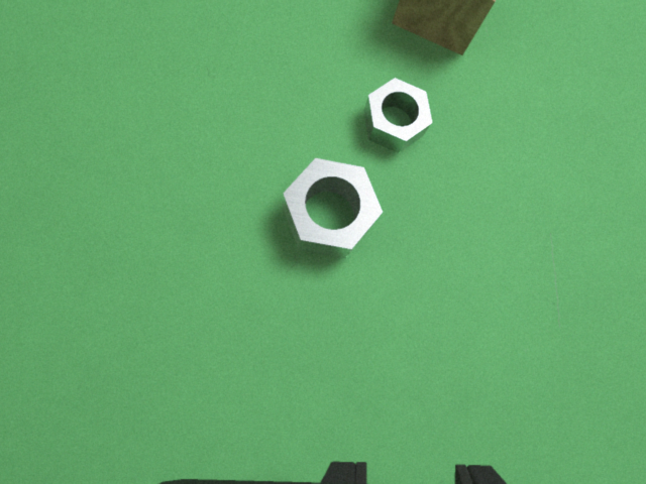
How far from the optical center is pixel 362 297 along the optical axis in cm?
15.6

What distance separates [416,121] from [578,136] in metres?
0.06

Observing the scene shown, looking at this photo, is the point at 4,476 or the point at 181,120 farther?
the point at 181,120

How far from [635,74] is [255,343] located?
171 mm

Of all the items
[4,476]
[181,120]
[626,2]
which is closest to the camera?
[4,476]

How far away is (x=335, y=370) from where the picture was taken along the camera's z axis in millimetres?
150

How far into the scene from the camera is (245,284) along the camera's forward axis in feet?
0.50

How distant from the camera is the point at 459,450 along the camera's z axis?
0.15 meters

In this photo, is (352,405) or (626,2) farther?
(626,2)

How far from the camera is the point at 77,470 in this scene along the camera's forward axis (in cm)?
13.8

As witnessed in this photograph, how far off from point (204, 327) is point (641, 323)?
141mm

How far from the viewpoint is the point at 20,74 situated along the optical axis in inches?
6.42

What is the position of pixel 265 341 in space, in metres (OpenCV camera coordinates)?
(-0.017, 0.029, 0.150)

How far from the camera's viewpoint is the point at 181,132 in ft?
0.54

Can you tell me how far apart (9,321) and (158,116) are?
0.07m

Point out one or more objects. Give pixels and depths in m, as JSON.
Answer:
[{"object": "nut", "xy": [338, 184], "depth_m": 0.155}]

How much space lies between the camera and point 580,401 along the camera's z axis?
0.15 meters

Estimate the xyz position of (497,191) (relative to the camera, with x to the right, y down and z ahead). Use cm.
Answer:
(5.9, -1.7, 16.9)
